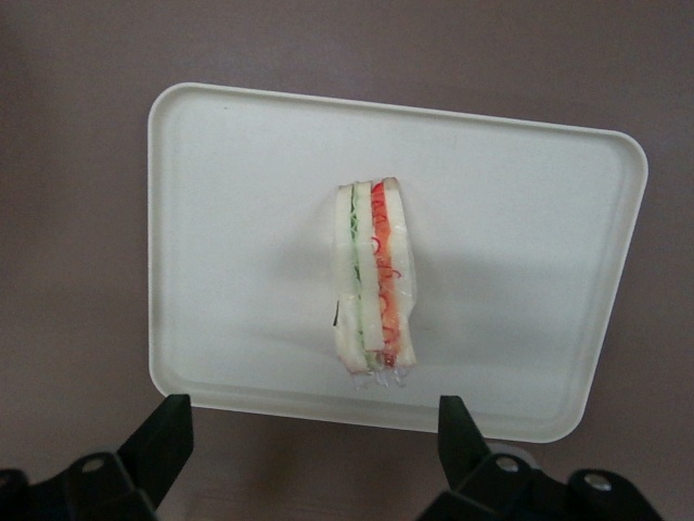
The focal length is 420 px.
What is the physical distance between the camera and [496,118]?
0.311 meters

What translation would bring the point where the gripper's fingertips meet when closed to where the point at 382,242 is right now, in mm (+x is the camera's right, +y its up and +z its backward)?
(35, 69, -138)

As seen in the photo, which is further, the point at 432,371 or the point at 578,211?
the point at 432,371

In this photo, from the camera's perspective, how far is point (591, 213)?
1.089ft

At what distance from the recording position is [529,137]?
31.9 cm

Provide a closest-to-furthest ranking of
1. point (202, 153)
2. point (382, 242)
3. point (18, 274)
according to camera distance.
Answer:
point (382, 242), point (202, 153), point (18, 274)

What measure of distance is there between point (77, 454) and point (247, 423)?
16.8cm

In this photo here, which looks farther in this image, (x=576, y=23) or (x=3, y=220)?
(x=3, y=220)

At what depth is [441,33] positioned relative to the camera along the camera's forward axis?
1.001ft

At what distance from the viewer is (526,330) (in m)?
0.357

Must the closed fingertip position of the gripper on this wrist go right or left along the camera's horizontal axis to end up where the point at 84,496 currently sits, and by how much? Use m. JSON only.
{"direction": "left", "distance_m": 0.047}

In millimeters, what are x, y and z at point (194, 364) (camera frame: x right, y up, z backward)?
(-137, -86, -370)

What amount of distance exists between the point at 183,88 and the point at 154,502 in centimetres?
28.8

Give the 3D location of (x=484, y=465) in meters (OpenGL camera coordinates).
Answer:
(0.033, -0.049, -0.104)

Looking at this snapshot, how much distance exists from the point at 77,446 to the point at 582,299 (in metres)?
0.475

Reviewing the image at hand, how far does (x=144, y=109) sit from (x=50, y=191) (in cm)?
10.5

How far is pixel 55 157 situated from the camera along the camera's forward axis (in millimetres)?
332

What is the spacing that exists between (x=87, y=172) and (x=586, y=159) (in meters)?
0.393

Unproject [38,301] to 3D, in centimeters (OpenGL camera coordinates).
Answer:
(-26.9, -3.0, -36.1)

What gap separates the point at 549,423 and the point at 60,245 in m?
0.451

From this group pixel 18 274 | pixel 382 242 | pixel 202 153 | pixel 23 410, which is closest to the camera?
pixel 382 242

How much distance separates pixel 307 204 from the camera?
0.336 m

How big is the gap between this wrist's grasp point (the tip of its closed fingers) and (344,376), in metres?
0.212

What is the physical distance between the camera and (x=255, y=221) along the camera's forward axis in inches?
13.37

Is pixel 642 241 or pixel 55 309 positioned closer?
pixel 642 241

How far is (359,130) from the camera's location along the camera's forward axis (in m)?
0.321

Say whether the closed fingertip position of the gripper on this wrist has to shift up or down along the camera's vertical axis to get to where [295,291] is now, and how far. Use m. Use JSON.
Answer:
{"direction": "up", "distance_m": 0.031}
